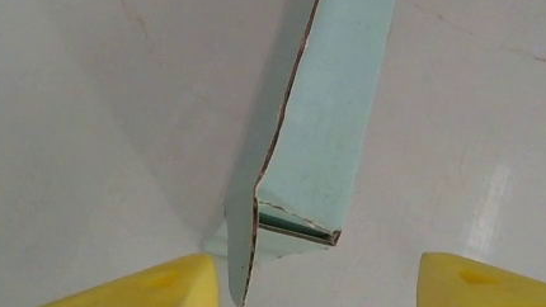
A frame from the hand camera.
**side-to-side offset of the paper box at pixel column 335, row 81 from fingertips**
Right: 0.2in

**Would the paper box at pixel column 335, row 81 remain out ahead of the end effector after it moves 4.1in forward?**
No

